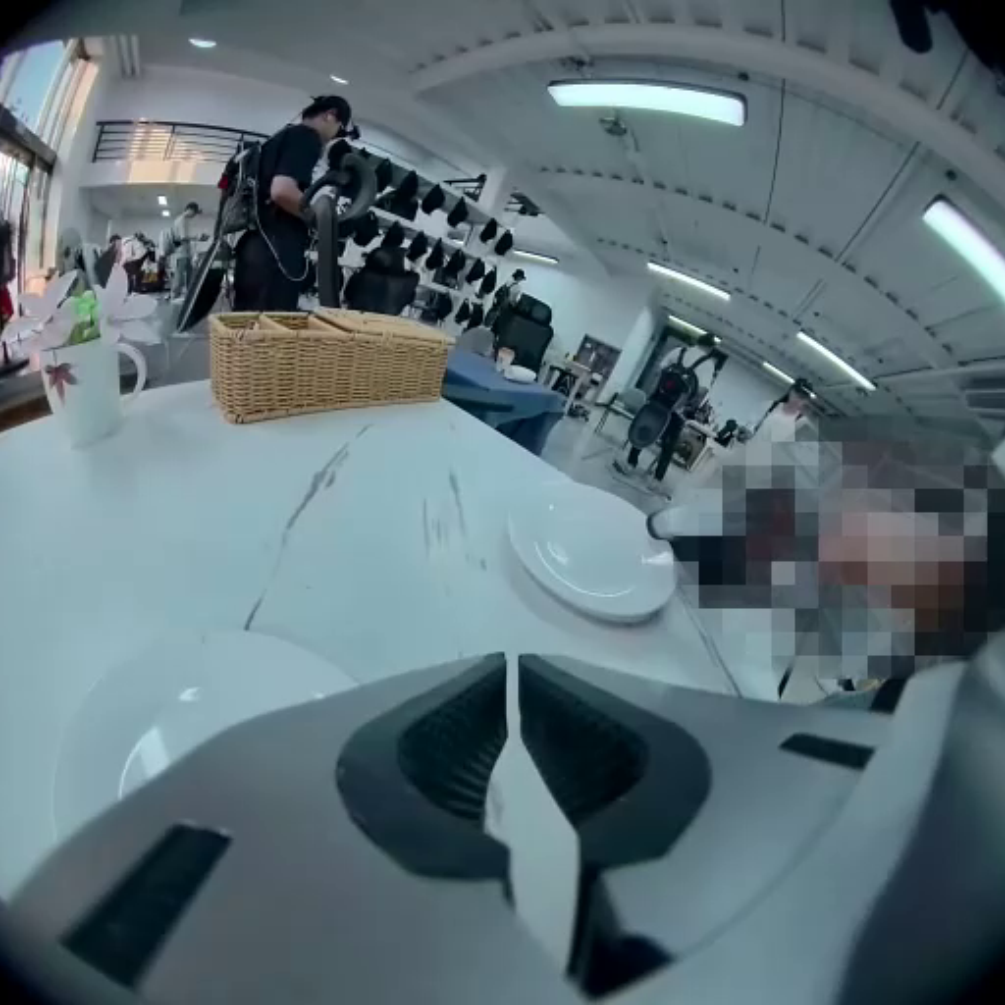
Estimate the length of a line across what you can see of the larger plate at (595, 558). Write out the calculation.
True size ≈ 16.7 cm
Edges: (521, 498), (664, 606)
Size in the image = √((664 - 521)² + (606 - 498)²) = 179 px
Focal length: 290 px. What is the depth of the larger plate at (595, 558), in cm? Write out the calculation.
Distance from the camera = focal length × true size / size in the image = 290 × 16.7 / 179 = 27.1 cm
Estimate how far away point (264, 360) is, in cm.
21.7
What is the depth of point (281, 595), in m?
0.135
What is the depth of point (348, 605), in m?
0.148
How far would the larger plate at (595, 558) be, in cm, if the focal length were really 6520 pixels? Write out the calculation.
Distance from the camera = focal length × true size / size in the image = 6520 × 16.7 / 179 = 608.3 cm
